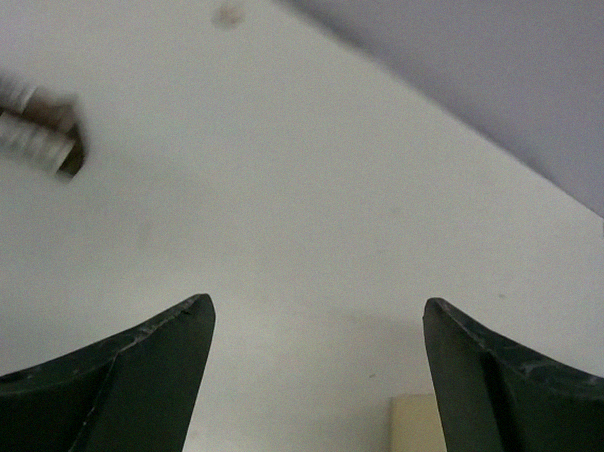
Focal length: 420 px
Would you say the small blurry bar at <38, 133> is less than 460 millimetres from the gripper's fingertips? yes
